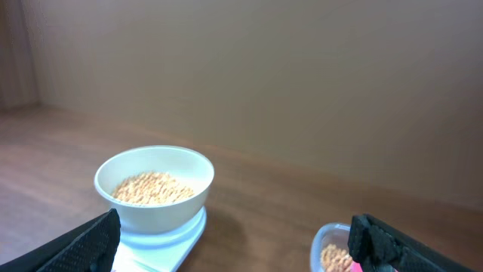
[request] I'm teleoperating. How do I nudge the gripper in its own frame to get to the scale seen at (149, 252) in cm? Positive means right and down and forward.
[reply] -12.0, 20.5, 15.7
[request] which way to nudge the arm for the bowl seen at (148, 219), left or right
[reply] left
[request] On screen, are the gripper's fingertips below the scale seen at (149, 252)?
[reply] no
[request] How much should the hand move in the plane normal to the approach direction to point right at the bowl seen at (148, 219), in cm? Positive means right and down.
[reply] -11.3, 14.9
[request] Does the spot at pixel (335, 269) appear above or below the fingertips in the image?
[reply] below
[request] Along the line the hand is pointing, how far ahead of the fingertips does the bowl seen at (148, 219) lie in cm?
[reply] 15.9
